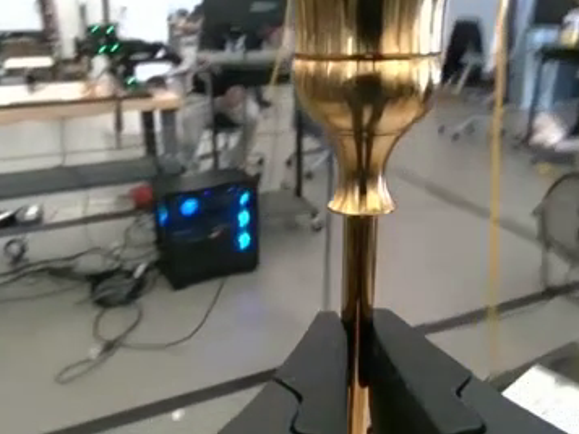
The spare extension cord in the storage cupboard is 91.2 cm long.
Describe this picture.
A gripper holds a shiny gold object by its thin stem in a workspace, with desks, cables and a black box with blue lights blurred in the background.
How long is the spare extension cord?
91.2 cm
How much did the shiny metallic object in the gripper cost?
The photo can't show what it cost.
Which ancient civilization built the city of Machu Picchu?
The Inca built Machu Picchu.
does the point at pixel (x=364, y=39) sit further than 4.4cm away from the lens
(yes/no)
Yes.
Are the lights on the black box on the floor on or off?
On, glowing blue
